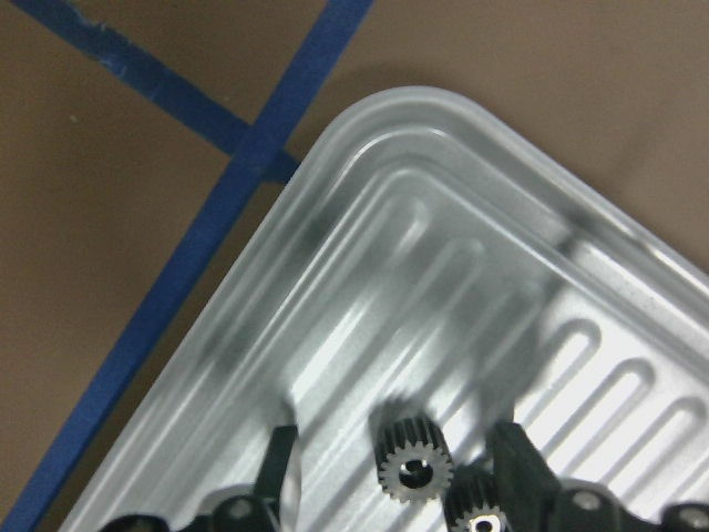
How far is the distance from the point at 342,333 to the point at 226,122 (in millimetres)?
66

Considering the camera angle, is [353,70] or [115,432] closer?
[353,70]

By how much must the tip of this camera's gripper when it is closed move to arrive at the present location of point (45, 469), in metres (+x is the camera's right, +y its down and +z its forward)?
(-0.110, 0.005, 0.001)

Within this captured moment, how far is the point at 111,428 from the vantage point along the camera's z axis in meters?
0.16

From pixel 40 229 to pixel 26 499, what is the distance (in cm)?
8.9

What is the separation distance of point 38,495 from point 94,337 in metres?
0.06

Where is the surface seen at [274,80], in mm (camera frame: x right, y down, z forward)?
(-23, -48, 135)

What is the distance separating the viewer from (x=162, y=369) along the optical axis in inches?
6.01

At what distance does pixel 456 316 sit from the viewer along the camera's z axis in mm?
145

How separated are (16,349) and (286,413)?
0.273 feet

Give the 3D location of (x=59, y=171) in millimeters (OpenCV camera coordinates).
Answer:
(-84, -25, 142)

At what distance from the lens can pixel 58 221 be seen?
14.4 cm

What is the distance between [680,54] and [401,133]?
75mm

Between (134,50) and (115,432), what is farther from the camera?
(115,432)

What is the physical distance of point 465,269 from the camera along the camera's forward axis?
14.2 cm

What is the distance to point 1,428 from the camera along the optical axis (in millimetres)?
158

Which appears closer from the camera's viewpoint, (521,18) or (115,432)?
(521,18)

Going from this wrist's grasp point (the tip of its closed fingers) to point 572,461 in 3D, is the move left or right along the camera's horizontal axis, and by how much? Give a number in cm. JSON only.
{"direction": "right", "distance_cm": 5.2}

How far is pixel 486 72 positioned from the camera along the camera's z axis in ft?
0.44

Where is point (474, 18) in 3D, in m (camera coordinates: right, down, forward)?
(0.029, -0.063, 0.131)

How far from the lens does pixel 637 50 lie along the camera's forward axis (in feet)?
0.43

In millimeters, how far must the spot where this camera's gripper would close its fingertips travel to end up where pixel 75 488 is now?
102

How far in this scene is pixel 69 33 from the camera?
5.28 inches
